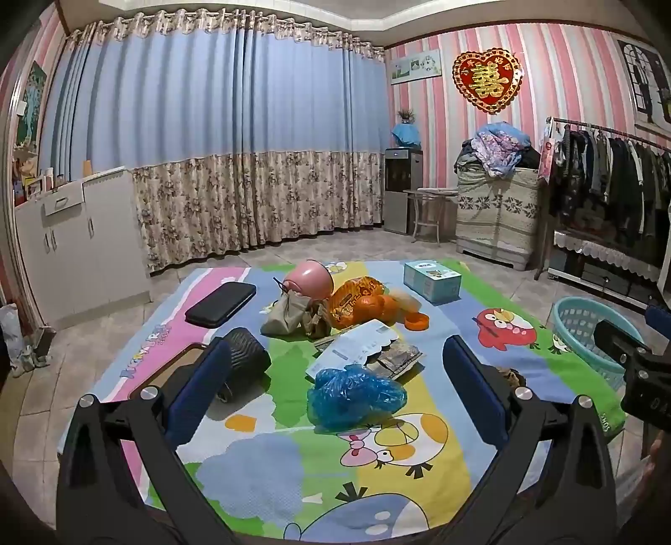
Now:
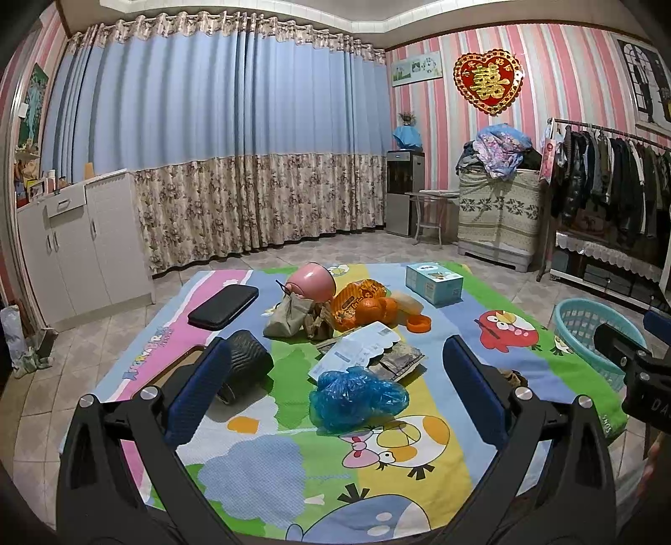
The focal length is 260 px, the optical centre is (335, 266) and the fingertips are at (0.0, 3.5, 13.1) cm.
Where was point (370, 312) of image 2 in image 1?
[368, 310]
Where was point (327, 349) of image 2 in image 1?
[324, 346]
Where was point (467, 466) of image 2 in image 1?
[467, 465]
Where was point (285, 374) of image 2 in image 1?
[282, 372]
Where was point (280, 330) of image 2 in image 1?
[278, 328]
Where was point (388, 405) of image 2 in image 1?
[386, 403]
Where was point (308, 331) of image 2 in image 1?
[306, 328]
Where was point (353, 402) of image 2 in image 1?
[351, 400]
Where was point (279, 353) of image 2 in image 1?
[277, 351]
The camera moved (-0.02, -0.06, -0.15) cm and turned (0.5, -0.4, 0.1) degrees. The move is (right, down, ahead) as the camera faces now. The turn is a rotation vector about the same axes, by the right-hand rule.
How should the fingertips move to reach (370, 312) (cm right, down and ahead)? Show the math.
In image 1: (368, 310)
Lens distortion: small
With the camera's turn undone = (368, 310) rotated by (-0.5, 0.4, -0.1) degrees = (370, 312)
Disparity in x = 370 − 370 = 0 px, too small to triangulate
Depth by eye ≈ 39.0 cm
Right of the camera ≈ 5.4 cm
Down from the camera ≈ 7.0 cm
Offset = (right, down, depth) − fingertips = (5.4, 7.0, 39.0) − (0.0, 3.5, 13.1) = (5.4, 3.5, 25.9) cm
Between the fingers? no
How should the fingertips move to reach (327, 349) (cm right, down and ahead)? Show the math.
In image 1: (324, 346)
Lens distortion: small
With the camera's turn undone = (324, 346) rotated by (-0.5, 0.4, -0.1) degrees = (326, 348)
Disparity in x = 326 − 327 = -1 px, too small to triangulate
Depth by eye ≈ 32.8 cm
Right of the camera ≈ -1.0 cm
Down from the camera ≈ 10.7 cm
Offset = (right, down, depth) − fingertips = (-1.0, 10.7, 32.8) − (0.0, 3.5, 13.1) = (-1.0, 7.2, 19.7) cm
Between the fingers? no
